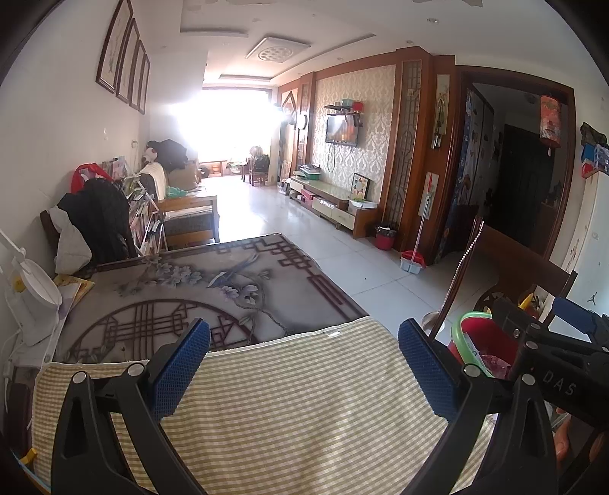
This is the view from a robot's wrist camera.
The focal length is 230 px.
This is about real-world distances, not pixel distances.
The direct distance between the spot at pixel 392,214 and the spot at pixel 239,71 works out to 3.77 metres.
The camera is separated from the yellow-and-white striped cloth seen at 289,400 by 0.30 metres.
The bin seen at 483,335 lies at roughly 0.42 metres from the camera.
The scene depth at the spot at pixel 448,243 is 2.37 metres.
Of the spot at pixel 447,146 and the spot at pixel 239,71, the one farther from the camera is the spot at pixel 239,71.
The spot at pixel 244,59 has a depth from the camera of 2.65 metres.
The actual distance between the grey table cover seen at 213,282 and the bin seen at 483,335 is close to 0.68 metres.
